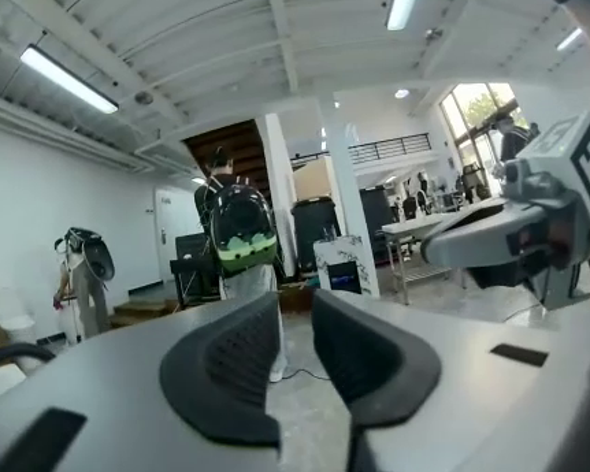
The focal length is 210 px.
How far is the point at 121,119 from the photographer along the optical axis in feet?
6.192

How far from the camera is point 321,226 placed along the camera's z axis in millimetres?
2635

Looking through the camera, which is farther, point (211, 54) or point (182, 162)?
point (182, 162)

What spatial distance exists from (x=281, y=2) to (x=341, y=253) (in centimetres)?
224.9

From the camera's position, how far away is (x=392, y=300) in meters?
2.157

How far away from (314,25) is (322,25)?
0.280ft

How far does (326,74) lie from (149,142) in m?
2.820

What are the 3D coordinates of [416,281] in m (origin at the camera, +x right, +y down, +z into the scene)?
(1.554, 0.631, 2.477)

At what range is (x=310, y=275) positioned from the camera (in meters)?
2.596

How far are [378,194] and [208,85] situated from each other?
8.488 feet

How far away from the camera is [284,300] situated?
247.2cm

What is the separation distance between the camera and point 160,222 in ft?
12.775

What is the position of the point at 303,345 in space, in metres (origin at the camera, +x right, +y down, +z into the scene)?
(0.069, 0.953, 1.747)

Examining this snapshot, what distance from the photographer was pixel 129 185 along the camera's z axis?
307.5 centimetres

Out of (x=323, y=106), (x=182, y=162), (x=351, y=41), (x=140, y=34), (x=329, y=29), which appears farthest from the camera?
(x=182, y=162)

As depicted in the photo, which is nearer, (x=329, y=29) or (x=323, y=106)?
(x=329, y=29)

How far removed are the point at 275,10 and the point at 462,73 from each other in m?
2.940

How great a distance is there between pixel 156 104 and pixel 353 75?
2.579 m

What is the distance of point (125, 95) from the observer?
1.637 meters

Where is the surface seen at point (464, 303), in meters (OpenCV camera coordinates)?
(1.525, 0.681, 1.589)

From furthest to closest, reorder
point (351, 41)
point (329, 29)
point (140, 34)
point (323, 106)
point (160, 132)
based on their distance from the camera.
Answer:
point (160, 132) > point (323, 106) > point (351, 41) > point (329, 29) > point (140, 34)

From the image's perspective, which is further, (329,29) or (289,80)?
(289,80)

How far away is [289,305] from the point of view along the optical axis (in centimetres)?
247.2
